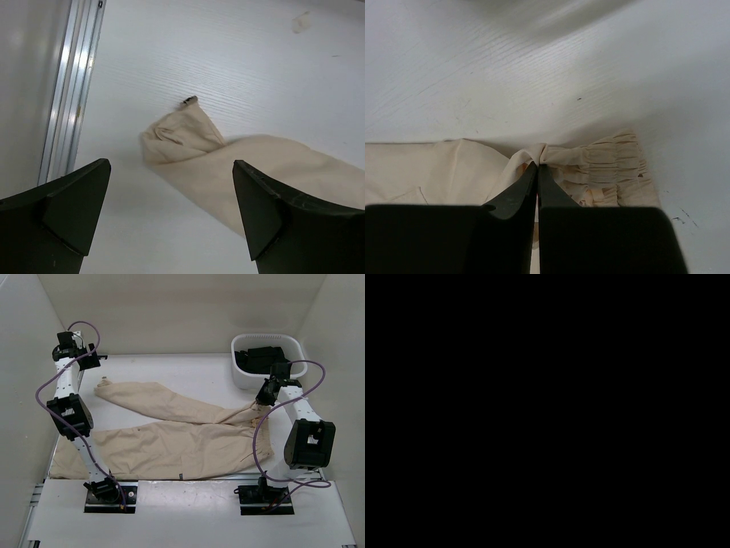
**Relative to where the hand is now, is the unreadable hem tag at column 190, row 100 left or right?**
right

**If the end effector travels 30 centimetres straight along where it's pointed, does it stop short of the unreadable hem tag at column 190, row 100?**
no

